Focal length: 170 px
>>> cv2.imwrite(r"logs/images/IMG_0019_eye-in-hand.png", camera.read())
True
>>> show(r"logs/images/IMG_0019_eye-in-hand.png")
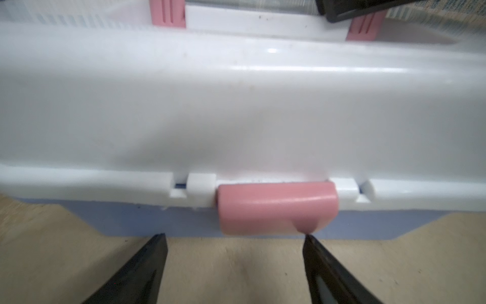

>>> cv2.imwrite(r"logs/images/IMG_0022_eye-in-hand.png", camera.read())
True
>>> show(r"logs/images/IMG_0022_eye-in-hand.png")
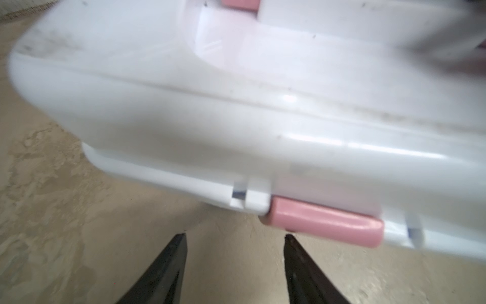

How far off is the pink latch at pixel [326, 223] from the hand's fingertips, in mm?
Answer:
50mm
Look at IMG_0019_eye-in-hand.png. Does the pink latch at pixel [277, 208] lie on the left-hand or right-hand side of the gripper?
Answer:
Right
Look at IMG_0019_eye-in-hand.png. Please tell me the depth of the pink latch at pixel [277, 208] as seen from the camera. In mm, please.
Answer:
67mm
